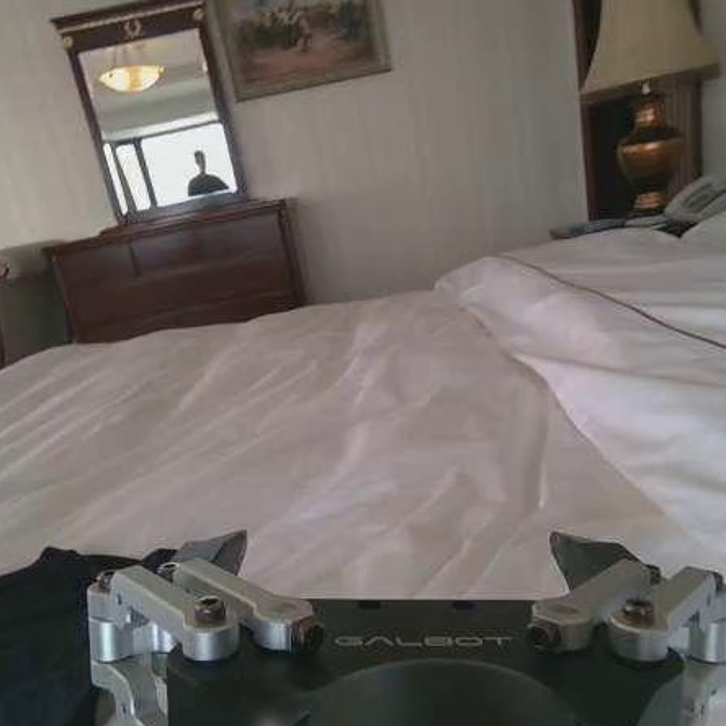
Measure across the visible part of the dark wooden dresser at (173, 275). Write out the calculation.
Physical size: about 112.5 cm
Endpoints: (65, 297), (294, 252)
Size in the image = sqrt((294 - 65)^2 + (297 - 252)^2) = 233 px
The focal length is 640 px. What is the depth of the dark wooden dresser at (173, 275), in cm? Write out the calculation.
Depth = focal length * physical size / size in the image = 640 * 112.5 / 233 = 309.0 cm
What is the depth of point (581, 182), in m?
3.46
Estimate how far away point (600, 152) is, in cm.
326.7
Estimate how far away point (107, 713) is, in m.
0.41
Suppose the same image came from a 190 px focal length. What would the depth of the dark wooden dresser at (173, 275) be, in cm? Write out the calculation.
Depth = focal length * physical size / size in the image = 190 * 112.5 / 233 = 91.7 cm
